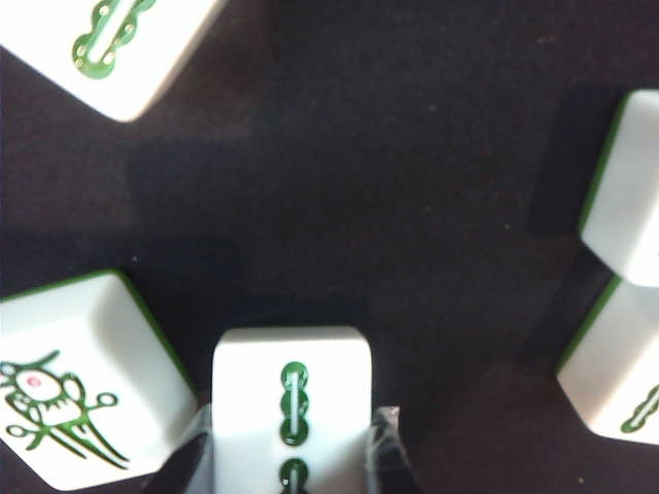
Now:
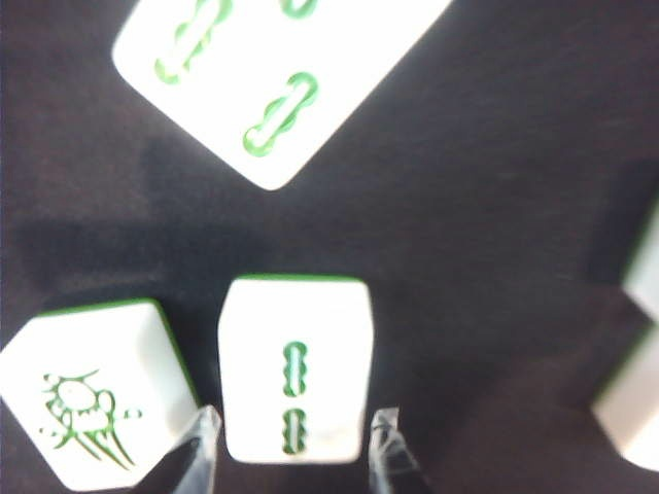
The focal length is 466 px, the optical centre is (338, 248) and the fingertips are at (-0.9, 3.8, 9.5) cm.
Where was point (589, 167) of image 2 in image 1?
[530, 95]
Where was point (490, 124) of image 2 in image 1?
[409, 44]
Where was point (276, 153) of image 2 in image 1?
[120, 72]
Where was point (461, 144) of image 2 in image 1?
[378, 72]
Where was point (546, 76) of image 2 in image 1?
out of view
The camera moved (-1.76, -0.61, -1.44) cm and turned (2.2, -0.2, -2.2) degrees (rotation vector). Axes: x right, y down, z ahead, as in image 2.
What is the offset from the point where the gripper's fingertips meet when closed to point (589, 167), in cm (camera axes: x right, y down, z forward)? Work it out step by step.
In image 1: (530, 95)
Lens distortion: small
Corrected for the turn = (530, 95) rotated by (-2.2, 0.2, 2.2) degrees = (535, 122)
Shift in x = 535 - 589 = -54 px
Pixels from centre = 535 - 338 = 197 px
Depth = (focal length · move right - pixels from centre · move ahead) / shift = (466 · (-1.76) - 197 · (-1.44)) / (-54) = (-820.16 - (-283.68)) / (-54) = -536.48 / (-54) = 9.9 cm
Right of the camera = (x - centre x) · depth / focal length = (589 - 338) · 9.9 / 466 = 5.3 cm
Down from the camera = (y - centre y) · depth / focal length = (167 - 248) · 9.9 / 466 = -1.7 cm
From the fingertips = (right, down, depth) - fingertips = (5.3, -1.7, 9.9) - (-0.9, 3.8, 9.5) = (6.2, -5.5, 0.4) cm
Would the fingertips close on that exact spot? no
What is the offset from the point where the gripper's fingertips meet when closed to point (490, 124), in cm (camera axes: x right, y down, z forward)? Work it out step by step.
In image 1: (409, 44)
Lens distortion: small
Corrected for the turn = (409, 44) rotated by (-2.2, 0.2, 2.2) degrees = (417, 68)
Shift in x = 417 - 490 = -73 px
Pixels from centre = 417 - 338 = 79 px
Depth = (focal length · move right - pixels from centre · move ahead) / shift = (466 · (-1.76) - 79 · (-1.44)) / (-73) = (-820.16 - (-113.76)) / (-73) = -706.4 / (-73) = 9.7 cm
Right of the camera = (x - centre x) · depth / focal length = (490 - 338) · 9.7 / 466 = 3.2 cm
Down from the camera = (y - centre y) · depth / focal length = (124 - 248) · 9.7 / 466 = -2.6 cm
From the fingertips = (right, down, depth) - fingertips = (3.2, -2.6, 9.7) - (-0.9, 3.8, 9.5) = (4.1, -6.4, 0.2) cm
Would the fingertips close on that exact spot? no
